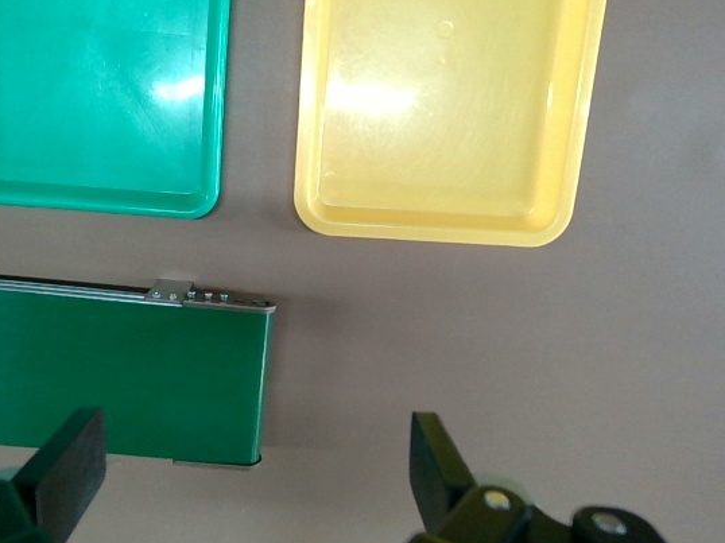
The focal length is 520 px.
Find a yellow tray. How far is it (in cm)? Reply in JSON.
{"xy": [449, 70], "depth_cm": 49.1}
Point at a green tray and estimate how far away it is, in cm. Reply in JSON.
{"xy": [85, 50], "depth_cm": 48.2}
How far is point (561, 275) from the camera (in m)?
0.531
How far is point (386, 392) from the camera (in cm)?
55.1
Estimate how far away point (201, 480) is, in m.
0.567
